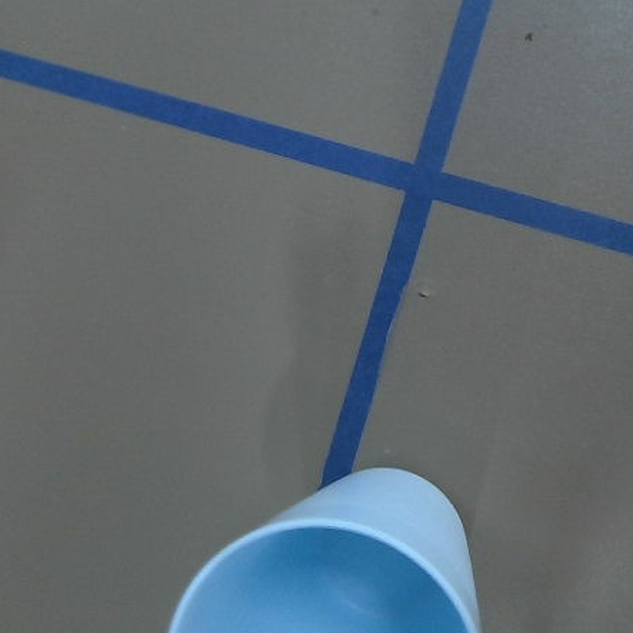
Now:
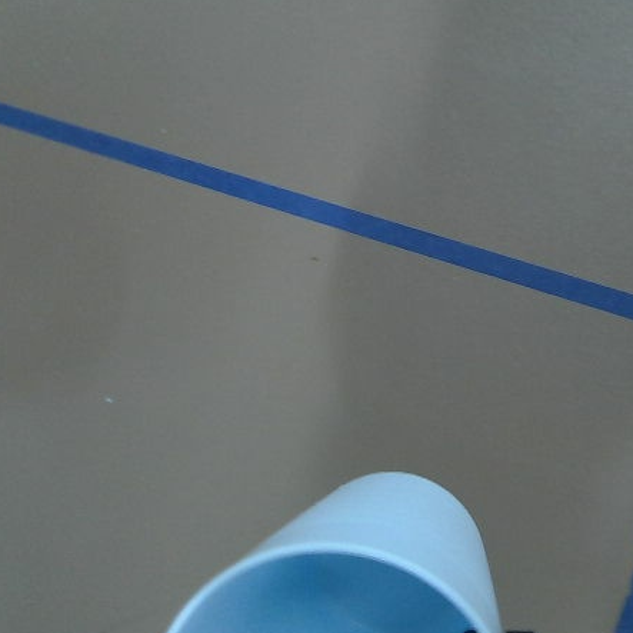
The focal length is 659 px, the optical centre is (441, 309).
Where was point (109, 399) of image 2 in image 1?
out of view
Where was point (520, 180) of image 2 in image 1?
[198, 6]
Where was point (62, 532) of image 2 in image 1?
out of view
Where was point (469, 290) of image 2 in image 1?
[142, 136]
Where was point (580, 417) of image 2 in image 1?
[267, 282]
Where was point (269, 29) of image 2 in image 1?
out of view
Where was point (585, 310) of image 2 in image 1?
[271, 157]
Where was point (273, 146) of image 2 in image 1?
out of view
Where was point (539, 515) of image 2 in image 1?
[222, 395]
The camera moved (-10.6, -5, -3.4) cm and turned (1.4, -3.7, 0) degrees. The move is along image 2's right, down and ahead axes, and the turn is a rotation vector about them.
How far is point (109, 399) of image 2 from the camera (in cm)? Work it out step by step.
In image 1: out of view, so can't triangulate
Estimated depth ≈ 31.1 cm
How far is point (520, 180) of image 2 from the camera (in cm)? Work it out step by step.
In image 1: (198, 6)
Lens distortion: small
Corrected for the turn = (198, 6) rotated by (-1.4, 3.7, 0) degrees = (248, 31)
Shift in x = 248 - 520 = -272 px
Pixels from centre = 248 - 441 = -193 px
Depth = (focal length · move right - pixels from centre · move ahead) / shift = (659 · (-10.6) - (-193) · (-3.4)) / (-272) = (-6985.4 - 656.2) / (-272) = -7641.6 / (-272) = 28.1 cm
